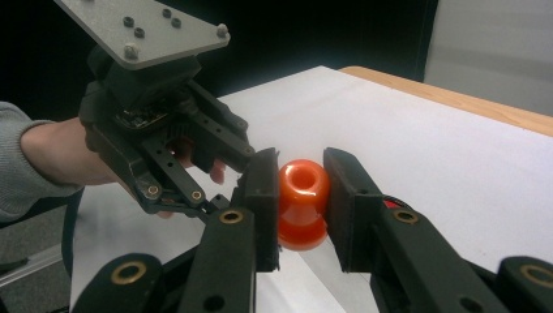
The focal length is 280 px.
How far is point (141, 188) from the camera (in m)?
0.142
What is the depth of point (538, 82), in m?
1.326
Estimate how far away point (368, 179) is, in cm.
8.2
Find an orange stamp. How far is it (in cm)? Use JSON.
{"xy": [301, 202], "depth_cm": 9.2}
